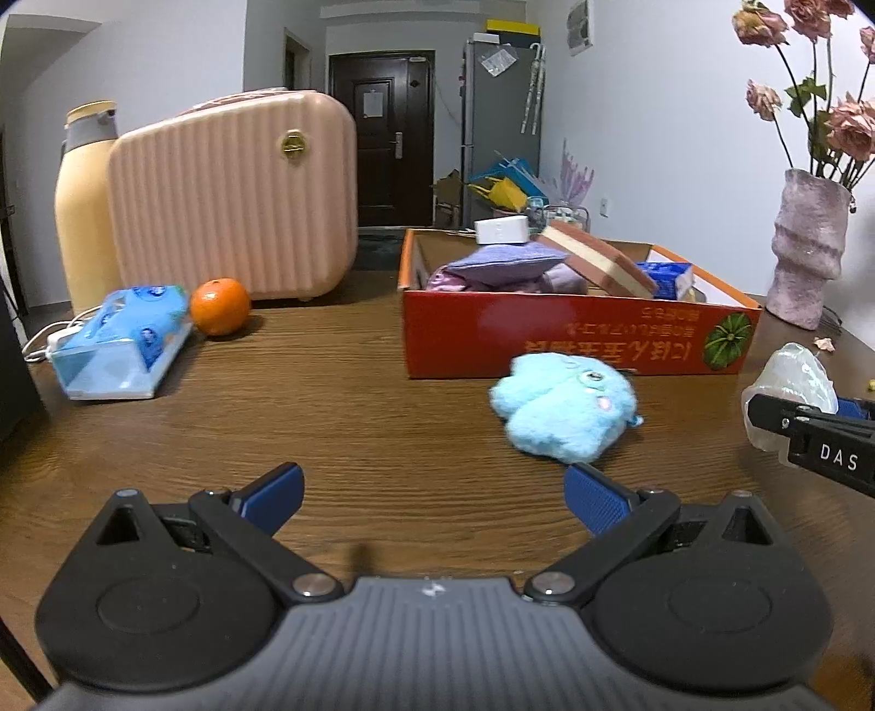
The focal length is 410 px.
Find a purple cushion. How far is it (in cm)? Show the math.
Pixel: (496, 265)
Edge pixels: (446, 269), (564, 260)
Size in the image = sqrt((564 - 446)**2 + (269 - 260)**2) = 118 px
Real size ~ 9.7 cm
Distance from the camera = focal length * real size / size in the image = 410 * 9.7 / 118 = 33.7 cm
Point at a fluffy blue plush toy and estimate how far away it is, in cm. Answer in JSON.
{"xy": [566, 408], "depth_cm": 22.6}
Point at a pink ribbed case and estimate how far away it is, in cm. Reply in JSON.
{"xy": [208, 196], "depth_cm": 36.5}
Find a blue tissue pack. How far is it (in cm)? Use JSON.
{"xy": [123, 351], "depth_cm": 25.4}
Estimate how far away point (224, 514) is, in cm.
8.1
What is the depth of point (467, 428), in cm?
26.2
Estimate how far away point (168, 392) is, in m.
0.287
